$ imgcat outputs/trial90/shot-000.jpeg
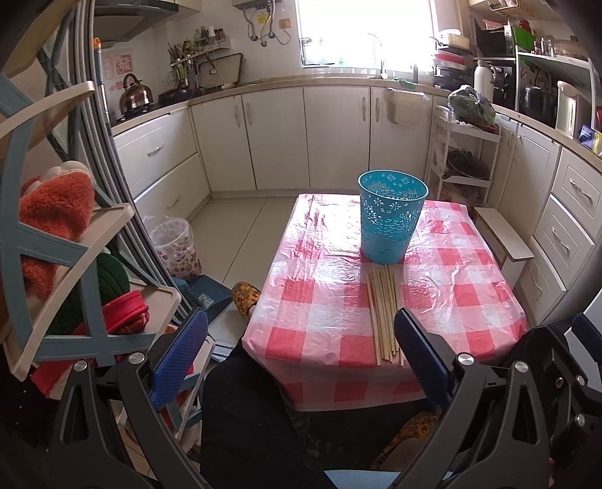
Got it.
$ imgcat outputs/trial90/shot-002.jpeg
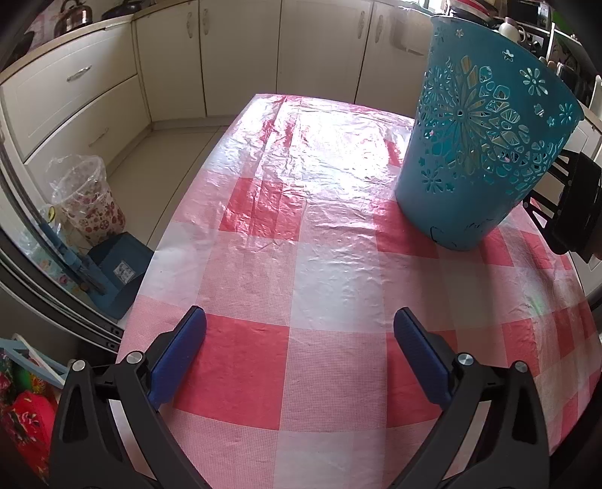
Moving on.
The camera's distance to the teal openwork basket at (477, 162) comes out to 3.9 inches.
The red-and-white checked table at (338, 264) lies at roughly 5.6 inches from the camera.
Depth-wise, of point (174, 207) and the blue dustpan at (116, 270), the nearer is the blue dustpan at (116, 270).
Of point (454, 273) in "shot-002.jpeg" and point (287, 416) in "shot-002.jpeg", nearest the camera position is point (287, 416) in "shot-002.jpeg".
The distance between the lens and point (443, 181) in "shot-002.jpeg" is 5.1 inches.
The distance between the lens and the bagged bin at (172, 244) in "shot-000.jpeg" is 33.8 inches.
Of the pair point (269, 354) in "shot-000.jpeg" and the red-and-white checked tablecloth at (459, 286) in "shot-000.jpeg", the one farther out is the red-and-white checked tablecloth at (459, 286) in "shot-000.jpeg".
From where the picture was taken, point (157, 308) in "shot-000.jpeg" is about 11.9 inches away.
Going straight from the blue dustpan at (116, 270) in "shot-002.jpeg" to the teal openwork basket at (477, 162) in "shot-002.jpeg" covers 31.9 inches.
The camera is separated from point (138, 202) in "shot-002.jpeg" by 28.9 inches.
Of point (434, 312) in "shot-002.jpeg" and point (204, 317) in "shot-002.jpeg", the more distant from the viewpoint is point (434, 312) in "shot-002.jpeg".
